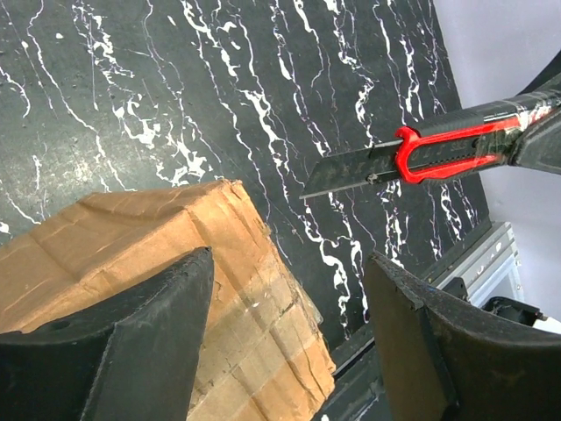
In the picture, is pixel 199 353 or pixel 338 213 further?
pixel 338 213

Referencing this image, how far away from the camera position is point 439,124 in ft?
0.547

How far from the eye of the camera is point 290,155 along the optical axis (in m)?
0.444

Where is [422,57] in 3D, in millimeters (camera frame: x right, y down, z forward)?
(224, -241, 590)

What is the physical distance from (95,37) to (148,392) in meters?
0.340

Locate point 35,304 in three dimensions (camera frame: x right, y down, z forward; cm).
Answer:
(-8.2, 3.2, 12.8)

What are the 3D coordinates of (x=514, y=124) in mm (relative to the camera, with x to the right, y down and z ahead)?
(111, -41, 176)

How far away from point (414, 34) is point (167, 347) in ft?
2.041

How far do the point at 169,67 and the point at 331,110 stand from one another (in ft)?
0.677

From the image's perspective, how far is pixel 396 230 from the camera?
541 mm

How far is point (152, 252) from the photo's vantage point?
139mm

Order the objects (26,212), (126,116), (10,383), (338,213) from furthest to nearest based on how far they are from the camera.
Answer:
1. (338,213)
2. (126,116)
3. (26,212)
4. (10,383)

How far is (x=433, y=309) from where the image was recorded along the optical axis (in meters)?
0.085

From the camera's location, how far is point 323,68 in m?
0.475

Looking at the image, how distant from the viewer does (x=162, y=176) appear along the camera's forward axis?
36.2cm

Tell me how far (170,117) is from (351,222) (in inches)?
10.14

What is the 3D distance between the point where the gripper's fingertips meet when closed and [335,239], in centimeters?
33.4

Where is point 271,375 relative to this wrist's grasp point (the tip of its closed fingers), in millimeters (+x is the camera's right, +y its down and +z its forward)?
(-6, 53, 16)

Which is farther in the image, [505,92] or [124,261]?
[505,92]

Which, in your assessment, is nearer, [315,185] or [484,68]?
[315,185]

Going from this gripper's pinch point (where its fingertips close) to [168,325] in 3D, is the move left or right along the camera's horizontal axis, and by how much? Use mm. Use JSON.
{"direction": "left", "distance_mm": 31}

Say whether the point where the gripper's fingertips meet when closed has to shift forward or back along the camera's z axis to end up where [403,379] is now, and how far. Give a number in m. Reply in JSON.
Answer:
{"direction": "back", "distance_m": 0.056}

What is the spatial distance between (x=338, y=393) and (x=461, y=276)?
0.302 m

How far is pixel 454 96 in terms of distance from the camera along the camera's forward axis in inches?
25.09

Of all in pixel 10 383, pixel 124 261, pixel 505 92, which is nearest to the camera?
pixel 10 383

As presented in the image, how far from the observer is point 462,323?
0.075 meters

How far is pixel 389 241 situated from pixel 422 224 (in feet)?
0.263
